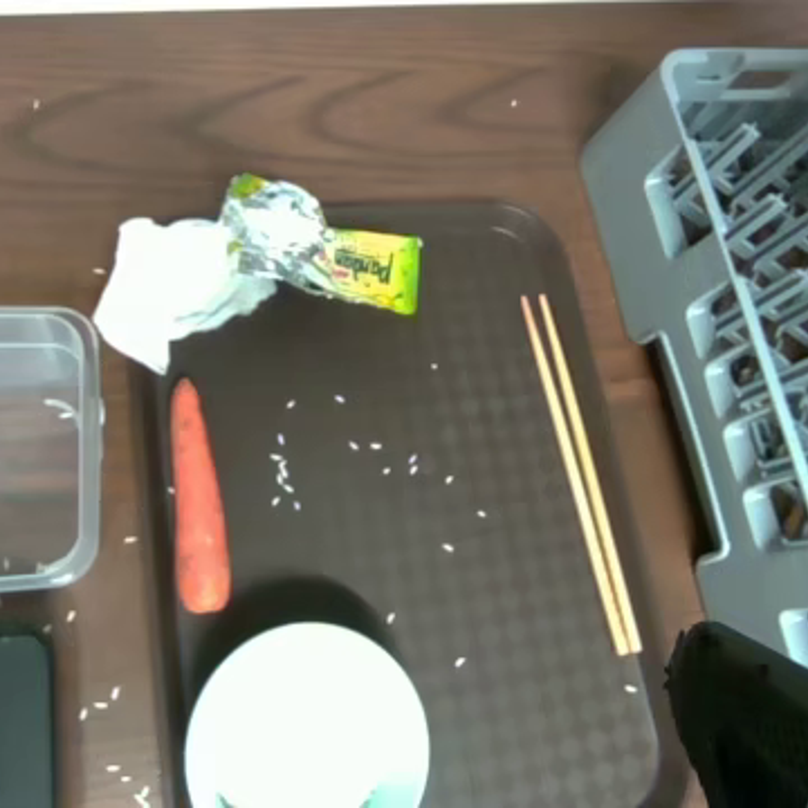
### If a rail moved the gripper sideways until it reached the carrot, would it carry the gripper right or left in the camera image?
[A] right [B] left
[B] left

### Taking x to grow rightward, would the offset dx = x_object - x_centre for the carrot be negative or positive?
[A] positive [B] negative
[B] negative

